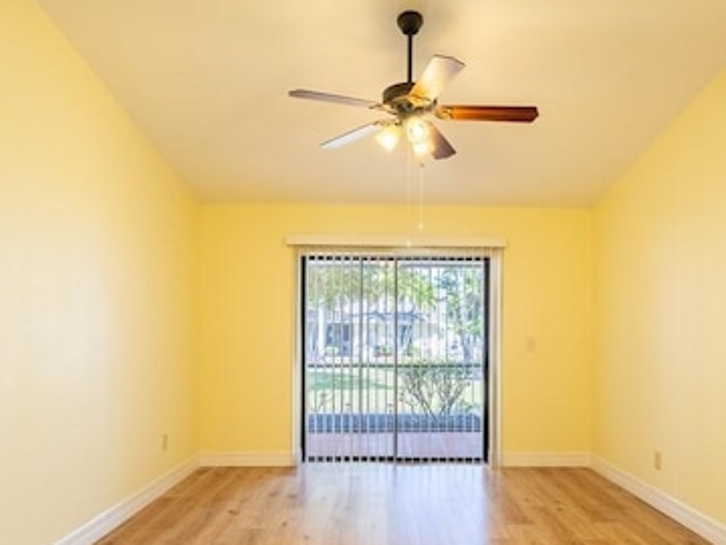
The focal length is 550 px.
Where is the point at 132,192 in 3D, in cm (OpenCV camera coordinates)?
(-149, -49, 374)

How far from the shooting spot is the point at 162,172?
168 inches

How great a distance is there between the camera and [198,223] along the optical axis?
5060 millimetres

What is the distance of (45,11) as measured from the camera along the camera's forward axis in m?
2.84

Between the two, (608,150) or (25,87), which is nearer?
(25,87)

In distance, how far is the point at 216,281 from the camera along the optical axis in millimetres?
5038

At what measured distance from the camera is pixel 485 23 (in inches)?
112

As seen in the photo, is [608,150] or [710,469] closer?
[710,469]

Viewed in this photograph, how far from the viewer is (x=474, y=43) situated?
3.00 m

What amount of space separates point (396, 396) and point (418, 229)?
1573 mm

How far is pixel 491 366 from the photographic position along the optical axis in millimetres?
4965

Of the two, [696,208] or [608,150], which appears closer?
[696,208]

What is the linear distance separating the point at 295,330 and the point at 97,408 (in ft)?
6.72

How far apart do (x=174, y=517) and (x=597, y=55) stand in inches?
145

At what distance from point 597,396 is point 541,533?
1.99 m

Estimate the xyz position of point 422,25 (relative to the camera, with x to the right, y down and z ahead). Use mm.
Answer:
(302, -1192, 2842)

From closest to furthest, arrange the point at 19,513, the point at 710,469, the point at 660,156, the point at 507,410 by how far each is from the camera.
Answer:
the point at 19,513
the point at 710,469
the point at 660,156
the point at 507,410

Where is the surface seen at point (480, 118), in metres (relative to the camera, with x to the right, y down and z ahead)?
(0.57, -0.72, 2.69)

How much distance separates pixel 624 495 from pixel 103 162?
4.10m

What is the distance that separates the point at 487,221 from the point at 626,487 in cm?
250

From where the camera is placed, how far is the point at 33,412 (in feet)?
8.40

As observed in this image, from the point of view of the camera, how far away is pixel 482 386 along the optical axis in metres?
5.04

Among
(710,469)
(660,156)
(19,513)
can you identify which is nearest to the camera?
(19,513)
